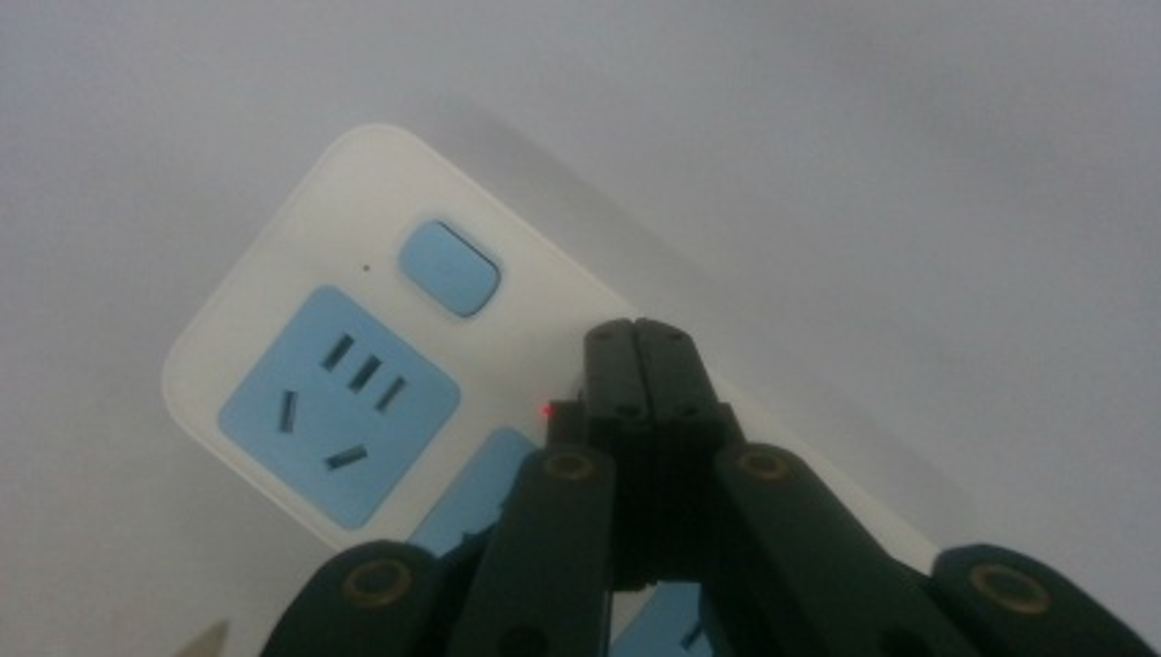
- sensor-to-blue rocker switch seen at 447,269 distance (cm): 10.5
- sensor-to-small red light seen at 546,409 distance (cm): 10.7
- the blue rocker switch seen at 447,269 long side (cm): 1.8
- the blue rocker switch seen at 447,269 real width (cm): 1.1
